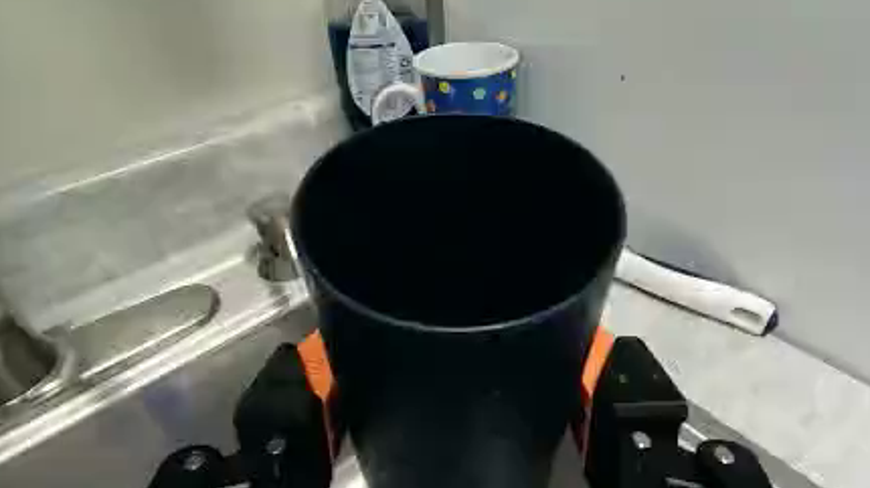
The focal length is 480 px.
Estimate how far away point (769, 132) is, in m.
0.291
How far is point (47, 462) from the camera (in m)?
0.298
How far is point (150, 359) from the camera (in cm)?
33.7
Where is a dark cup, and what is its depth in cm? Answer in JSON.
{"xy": [460, 237], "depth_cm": 14.8}
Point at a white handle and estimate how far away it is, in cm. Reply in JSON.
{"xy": [711, 298], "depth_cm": 34.3}
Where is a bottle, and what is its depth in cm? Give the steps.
Position in the image: (379, 25)
Edges: (326, 27), (427, 21)
Apparent size = sqrt((427 - 326)**2 + (27 - 21)**2) = 101 px
Real size ~ 8.8 cm
Depth = focal length * real size / apparent size = 480 * 8.8 / 101 = 41.8 cm
